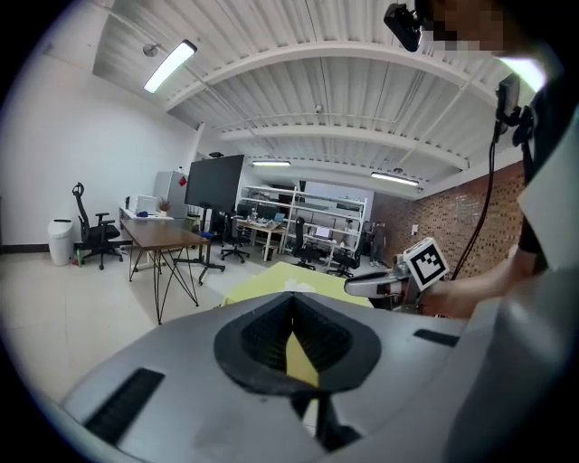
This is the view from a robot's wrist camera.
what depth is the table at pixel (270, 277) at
2.3ft.
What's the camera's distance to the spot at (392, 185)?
11.0ft.
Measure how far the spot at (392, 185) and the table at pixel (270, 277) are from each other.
14.2ft.
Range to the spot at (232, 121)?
7.7ft.
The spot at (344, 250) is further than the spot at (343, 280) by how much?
7.5ft.
